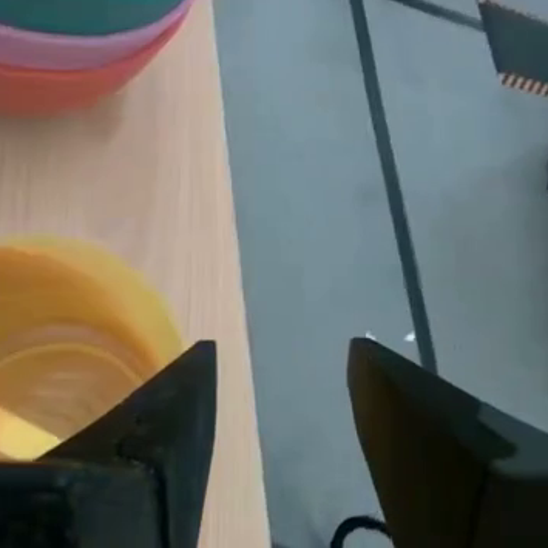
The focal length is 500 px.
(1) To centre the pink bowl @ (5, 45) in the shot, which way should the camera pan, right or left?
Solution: left
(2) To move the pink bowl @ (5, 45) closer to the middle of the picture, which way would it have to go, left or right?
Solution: right
